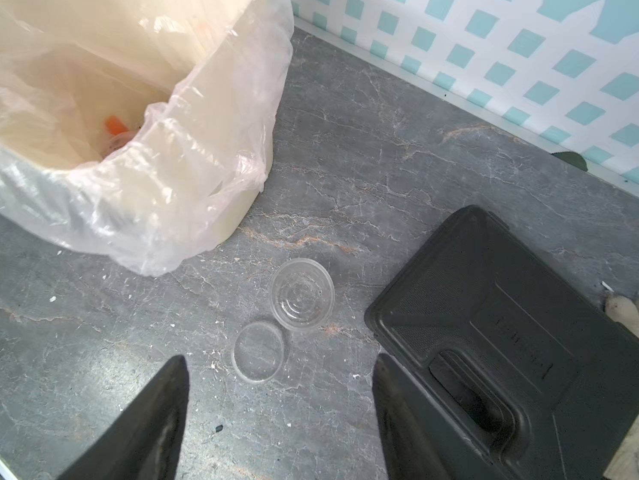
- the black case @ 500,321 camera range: 30.3 cm
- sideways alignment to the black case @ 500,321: Right 22.9 cm
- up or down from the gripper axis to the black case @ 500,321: Down
